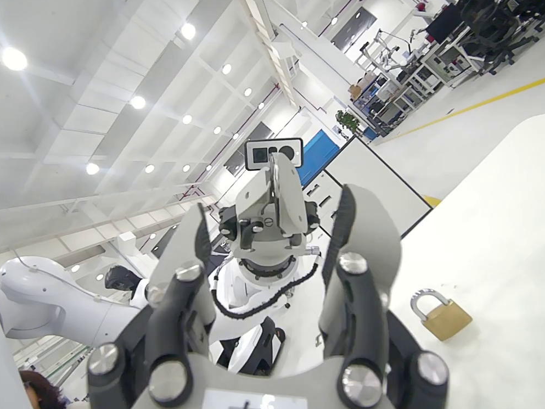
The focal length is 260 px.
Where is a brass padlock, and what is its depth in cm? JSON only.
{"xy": [439, 315], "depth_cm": 28.7}
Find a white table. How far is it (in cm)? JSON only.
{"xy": [520, 234], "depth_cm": 30.5}
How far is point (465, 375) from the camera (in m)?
0.239
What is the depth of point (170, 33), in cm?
335.3
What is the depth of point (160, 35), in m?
3.267
